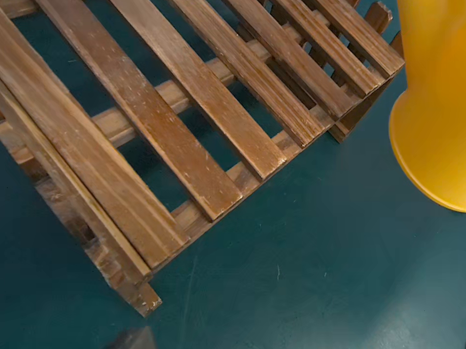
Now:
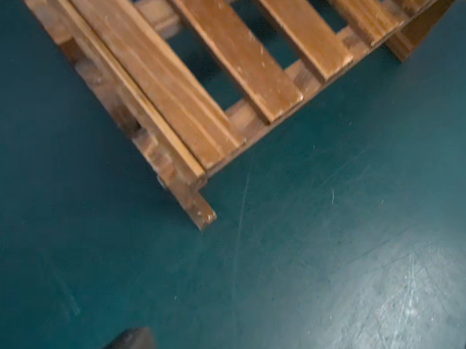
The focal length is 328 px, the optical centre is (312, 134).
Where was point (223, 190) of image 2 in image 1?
[169, 275]
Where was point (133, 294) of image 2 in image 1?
out of view
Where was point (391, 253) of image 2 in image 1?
[334, 326]
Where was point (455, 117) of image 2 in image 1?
[388, 189]
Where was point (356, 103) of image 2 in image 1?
[299, 181]
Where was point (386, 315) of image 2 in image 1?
out of view
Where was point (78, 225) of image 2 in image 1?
[11, 323]
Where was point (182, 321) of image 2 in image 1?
out of view
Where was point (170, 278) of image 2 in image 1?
out of view
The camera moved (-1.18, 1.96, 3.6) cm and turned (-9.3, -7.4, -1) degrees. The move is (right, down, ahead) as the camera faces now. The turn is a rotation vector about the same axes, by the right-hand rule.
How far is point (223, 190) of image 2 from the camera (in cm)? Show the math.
In image 1: (169, 275)
Lens distortion: small, but non-square pixels can throw off triangulation
Depth by eye ~ 28.9 cm
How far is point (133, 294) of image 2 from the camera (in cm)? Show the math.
In image 1: out of view, so can't triangulate
Depth by eye ~ 25.0 cm
